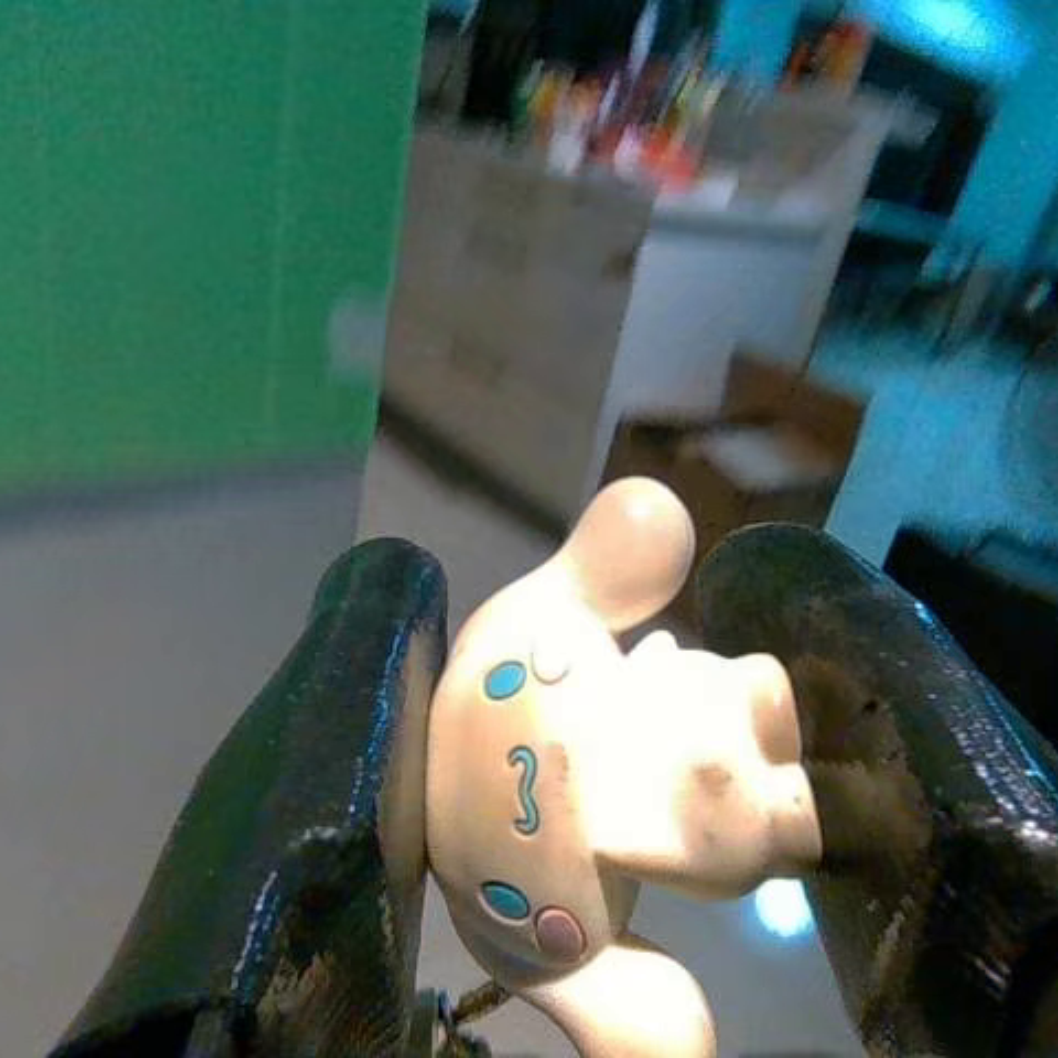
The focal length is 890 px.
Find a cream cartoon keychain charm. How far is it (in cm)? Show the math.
Pixel: (598, 770)
Opposite edges: (448, 900), (791, 691)
Span in pixels = √((791 - 448)² + (900 - 691)²) = 402 px
Physical span ≈ 3.5 cm
Distance = focal length × physical span / span in pixels = 890 × 3.5 / 402 = 7.7 cm
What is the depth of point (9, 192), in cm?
35.7
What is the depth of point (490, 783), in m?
0.073
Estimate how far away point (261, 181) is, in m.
0.415
